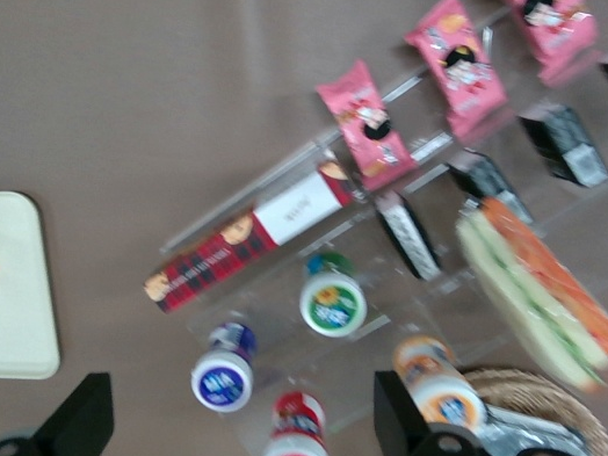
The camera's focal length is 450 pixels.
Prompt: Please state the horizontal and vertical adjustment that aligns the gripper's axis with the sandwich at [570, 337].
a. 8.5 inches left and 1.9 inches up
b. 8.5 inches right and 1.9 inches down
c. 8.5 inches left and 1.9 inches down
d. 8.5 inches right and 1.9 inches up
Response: b

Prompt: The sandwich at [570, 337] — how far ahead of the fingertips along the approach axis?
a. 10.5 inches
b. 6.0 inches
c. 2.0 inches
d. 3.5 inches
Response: b

